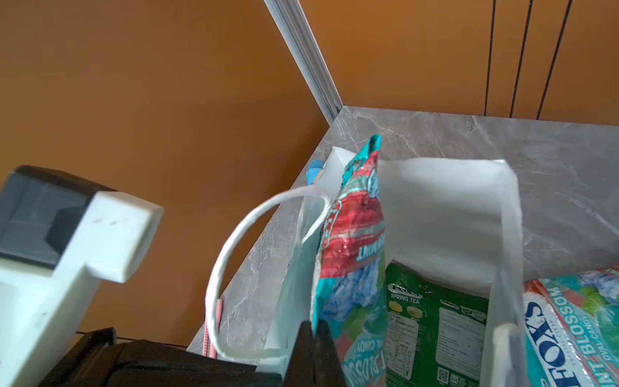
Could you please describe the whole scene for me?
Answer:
An open white bag with a handle stands on a grey surface, with a green packet inside it and a colourful teal and red packet held upright at its opening. Another colourful packet lies to the right of the bag. Orange-brown panels surround the surface, and parts of a black and white device show at the left and bottom.
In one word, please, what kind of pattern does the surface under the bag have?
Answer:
Marbled
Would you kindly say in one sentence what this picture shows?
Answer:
A teal and red packet is held at the opening of a white bag that already contains a green packet, with another colourful packet lying to the right.
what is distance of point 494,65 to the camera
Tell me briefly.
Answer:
Approximately 37.1 centimeters.
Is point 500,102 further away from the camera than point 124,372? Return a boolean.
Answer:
True
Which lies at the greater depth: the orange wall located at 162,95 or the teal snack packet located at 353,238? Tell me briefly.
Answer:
The orange wall, I'd say.
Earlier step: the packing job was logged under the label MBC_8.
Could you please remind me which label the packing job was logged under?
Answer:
The packing job was logged under the label MBC_8.
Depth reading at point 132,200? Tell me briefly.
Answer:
Looks like 10.6 centimeters.
